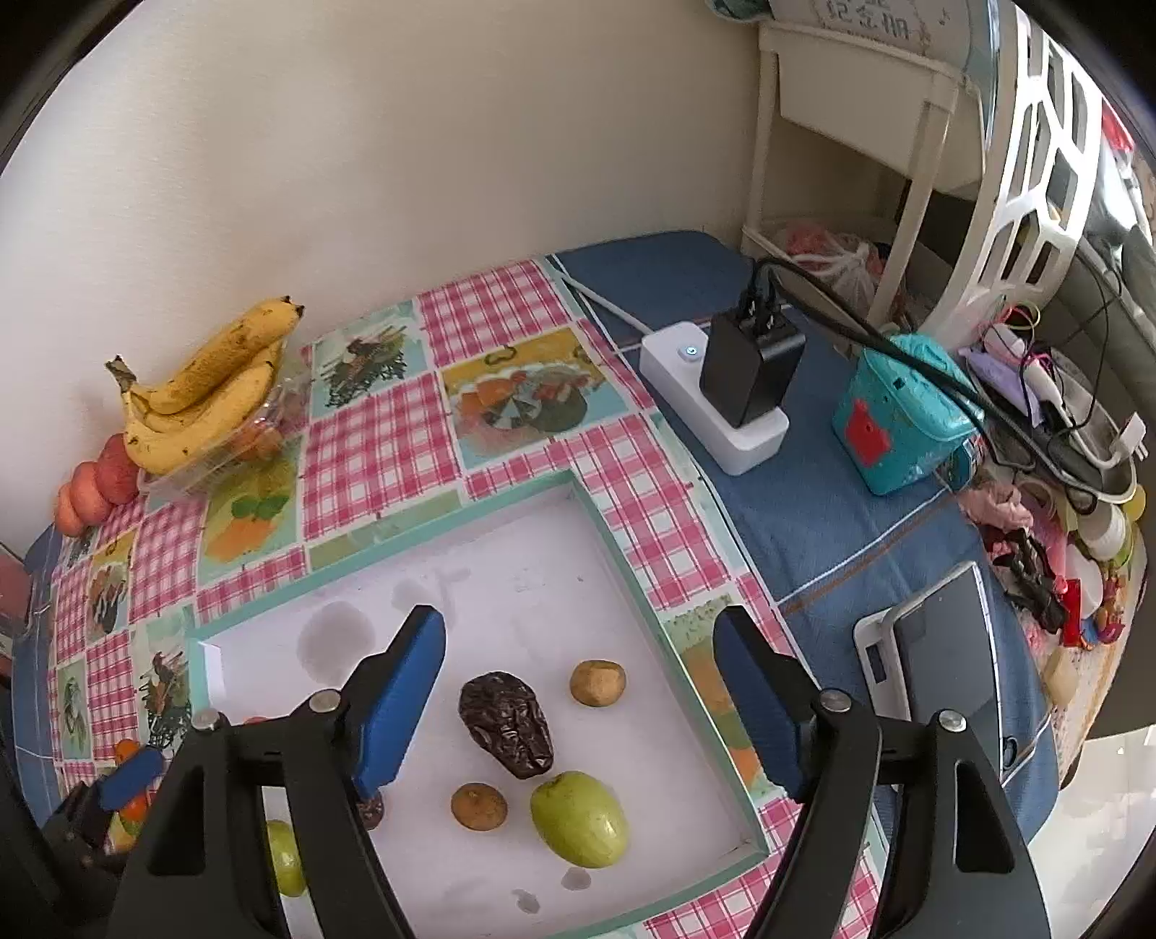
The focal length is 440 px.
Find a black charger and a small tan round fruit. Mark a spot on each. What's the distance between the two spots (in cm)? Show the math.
Black charger: pixel (730, 391), depth: about 24.1 cm
Small tan round fruit: pixel (598, 683), depth: about 19.5 cm
Offset across the image: about 16.9 cm
Depth offset = 24.1 - 19.5 = 4.6 cm
Total distance = sqrt(offset across the image^2 + depth offset^2) = sqrt(16.9^2 + 4.6^2) = 17.5 cm
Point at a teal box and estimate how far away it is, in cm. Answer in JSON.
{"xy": [900, 427], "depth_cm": 21.1}
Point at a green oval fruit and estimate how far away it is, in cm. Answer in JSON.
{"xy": [579, 818], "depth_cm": 15.3}
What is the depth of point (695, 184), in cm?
39.8
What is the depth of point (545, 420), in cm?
29.4
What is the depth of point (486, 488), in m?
0.27
